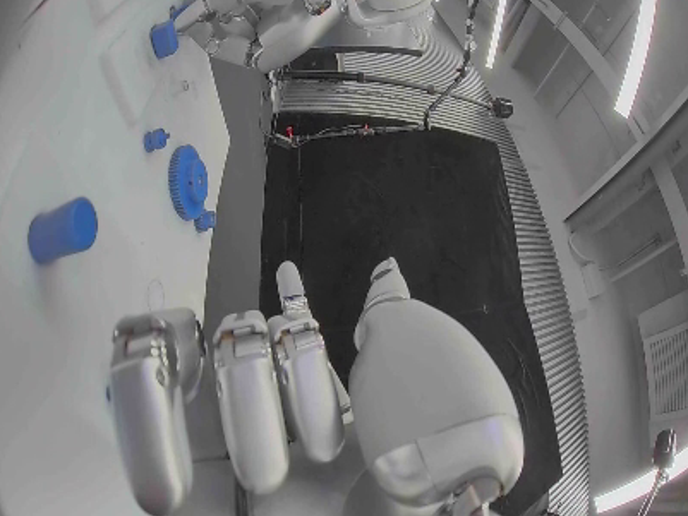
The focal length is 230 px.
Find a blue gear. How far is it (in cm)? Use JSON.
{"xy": [187, 174], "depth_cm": 17.2}
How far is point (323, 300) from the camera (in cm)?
84.9
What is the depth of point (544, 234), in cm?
132.8
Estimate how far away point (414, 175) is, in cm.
103.1
